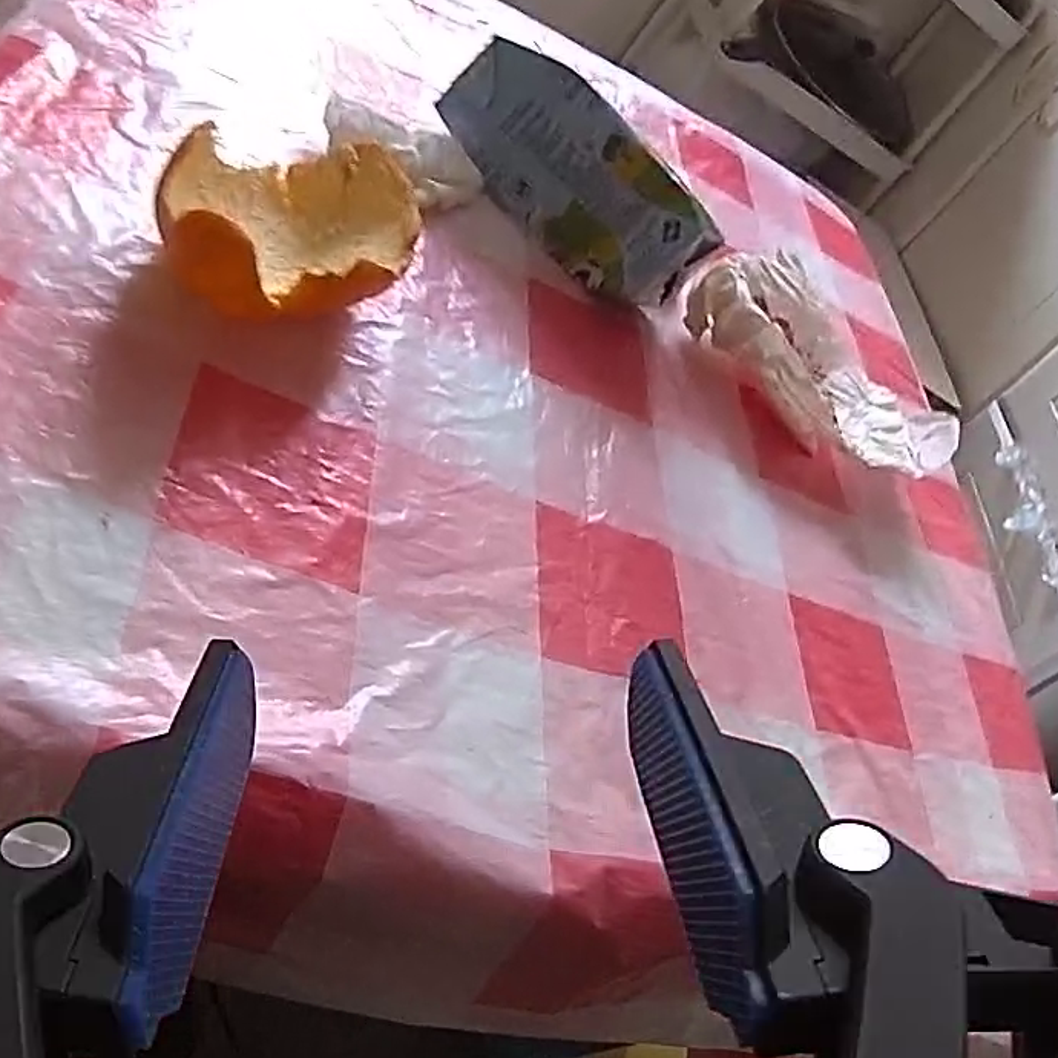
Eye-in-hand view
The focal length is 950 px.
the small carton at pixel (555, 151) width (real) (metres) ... 0.060
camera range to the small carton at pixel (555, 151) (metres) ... 0.371
